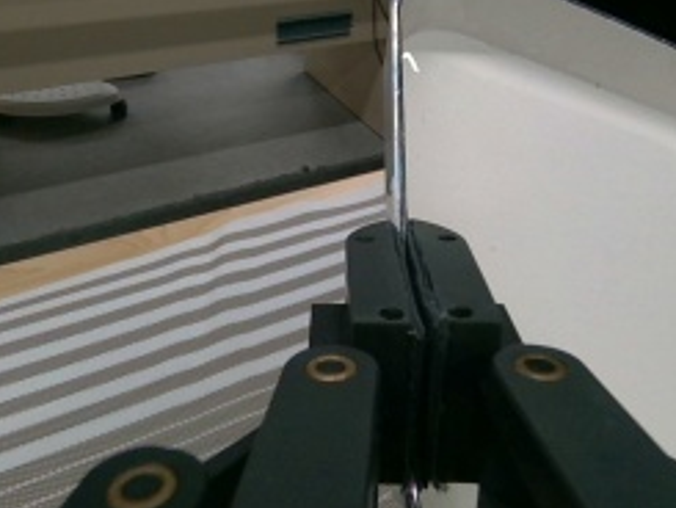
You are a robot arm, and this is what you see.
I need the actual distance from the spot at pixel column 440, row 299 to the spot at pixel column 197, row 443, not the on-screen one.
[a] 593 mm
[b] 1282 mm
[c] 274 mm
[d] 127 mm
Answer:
[c]
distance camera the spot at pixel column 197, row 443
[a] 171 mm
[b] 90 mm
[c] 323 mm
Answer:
[c]
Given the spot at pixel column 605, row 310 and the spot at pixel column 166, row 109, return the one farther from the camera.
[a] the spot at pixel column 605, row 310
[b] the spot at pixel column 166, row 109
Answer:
[b]
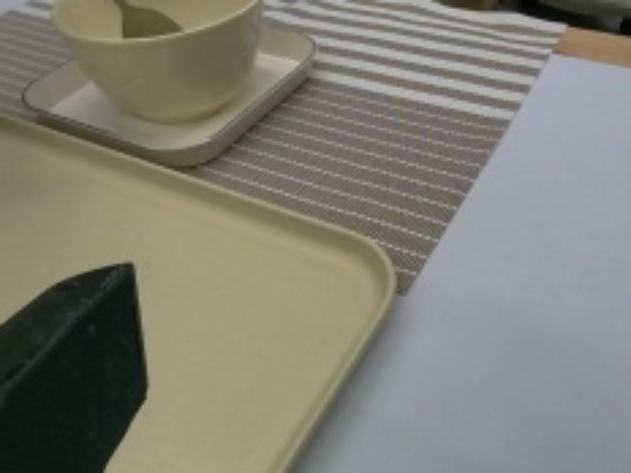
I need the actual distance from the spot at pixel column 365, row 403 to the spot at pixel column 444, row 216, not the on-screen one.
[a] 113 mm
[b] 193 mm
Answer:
[a]
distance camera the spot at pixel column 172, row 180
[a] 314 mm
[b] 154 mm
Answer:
[a]
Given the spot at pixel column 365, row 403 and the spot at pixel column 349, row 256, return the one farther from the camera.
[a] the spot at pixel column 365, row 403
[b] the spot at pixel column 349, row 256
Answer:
[b]
